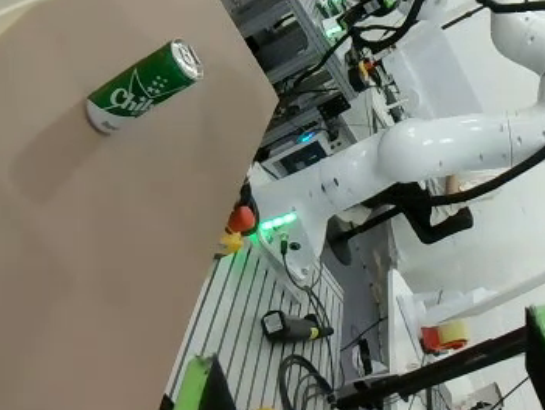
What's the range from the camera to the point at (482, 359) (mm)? I'd estimate 842 mm.
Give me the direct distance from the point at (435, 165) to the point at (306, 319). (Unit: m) Looks like 0.399 m.
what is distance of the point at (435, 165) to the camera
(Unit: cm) Looks like 101.2 cm.
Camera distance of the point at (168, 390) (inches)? About 28.6 in.
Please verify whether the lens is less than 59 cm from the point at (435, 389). no
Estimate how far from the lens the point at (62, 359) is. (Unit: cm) About 44.1 cm from the camera.
